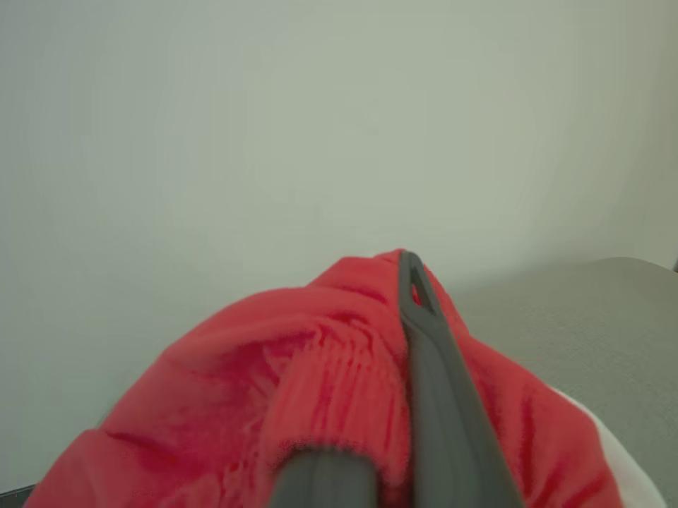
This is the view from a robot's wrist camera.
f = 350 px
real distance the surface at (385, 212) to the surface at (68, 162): 34.5 cm
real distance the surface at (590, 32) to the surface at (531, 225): 30.4 cm
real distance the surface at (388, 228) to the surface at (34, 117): 38.9 cm
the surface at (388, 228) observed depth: 49.9 cm
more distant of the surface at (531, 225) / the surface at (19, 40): the surface at (531, 225)
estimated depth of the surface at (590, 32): 44.7 cm
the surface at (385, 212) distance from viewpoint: 48.4 cm
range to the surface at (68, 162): 34.4 cm
